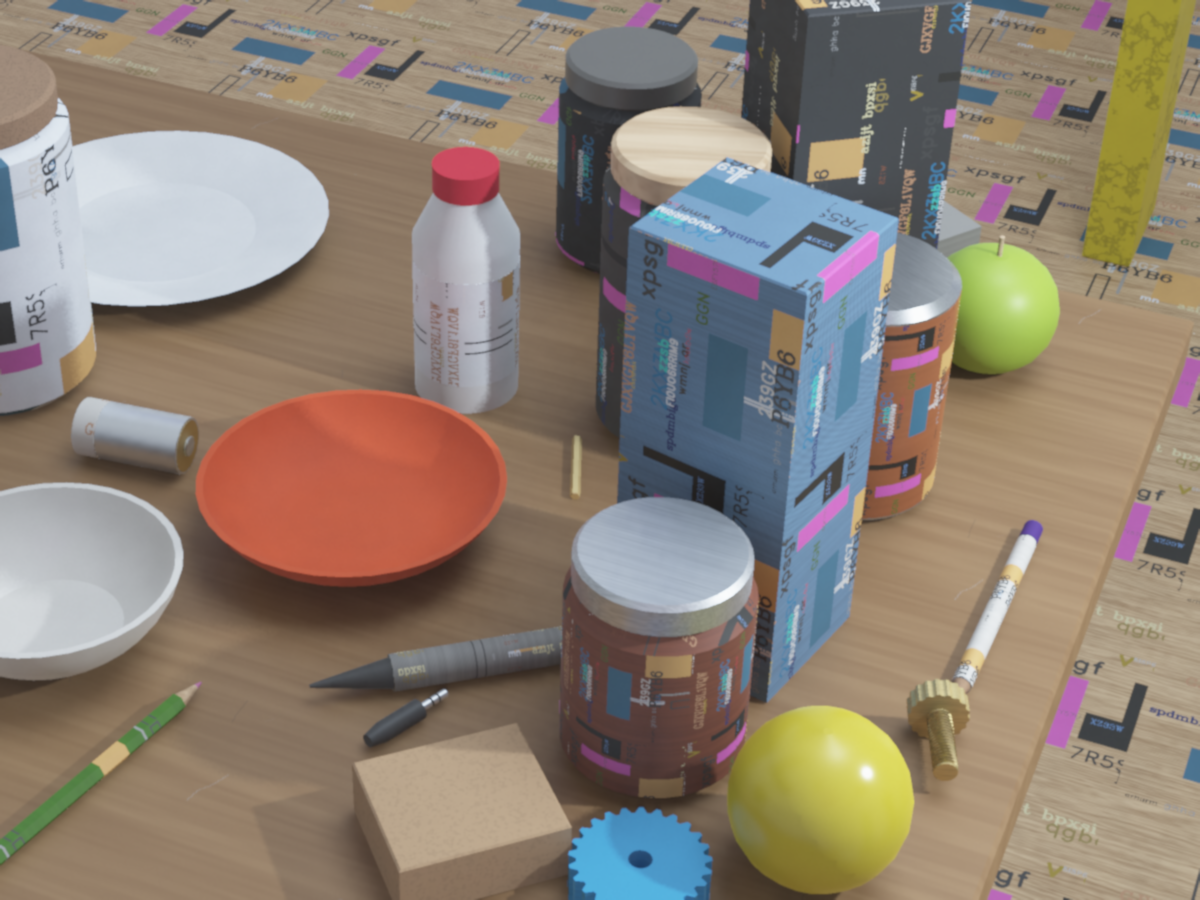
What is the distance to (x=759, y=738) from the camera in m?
0.82

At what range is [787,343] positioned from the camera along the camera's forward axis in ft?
2.69

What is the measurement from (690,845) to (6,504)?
12.90 inches

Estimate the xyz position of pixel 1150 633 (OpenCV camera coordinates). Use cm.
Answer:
(57.5, 19.2, 241.7)

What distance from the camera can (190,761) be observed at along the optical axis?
0.88 meters

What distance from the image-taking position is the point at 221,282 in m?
1.13

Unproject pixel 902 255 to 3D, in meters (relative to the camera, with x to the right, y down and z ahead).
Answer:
(0.129, -0.083, 0.987)

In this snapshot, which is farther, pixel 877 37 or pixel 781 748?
pixel 877 37

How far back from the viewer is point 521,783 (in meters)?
0.84

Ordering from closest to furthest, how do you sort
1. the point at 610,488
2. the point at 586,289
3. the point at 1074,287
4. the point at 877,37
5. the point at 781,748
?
the point at 781,748, the point at 877,37, the point at 610,488, the point at 586,289, the point at 1074,287

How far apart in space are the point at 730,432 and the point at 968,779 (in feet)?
0.54

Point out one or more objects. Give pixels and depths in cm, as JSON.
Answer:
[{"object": "box", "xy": [461, 817], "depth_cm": 82.9}, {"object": "pen", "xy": [997, 606], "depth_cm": 95.9}]

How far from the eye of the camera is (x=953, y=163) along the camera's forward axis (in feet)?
10.54

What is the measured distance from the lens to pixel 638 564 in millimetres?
835

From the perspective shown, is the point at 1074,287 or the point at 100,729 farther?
the point at 1074,287

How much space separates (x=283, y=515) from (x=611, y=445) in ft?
0.51

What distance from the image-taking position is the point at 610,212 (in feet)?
3.26

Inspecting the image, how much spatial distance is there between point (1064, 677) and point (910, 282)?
0.577 feet
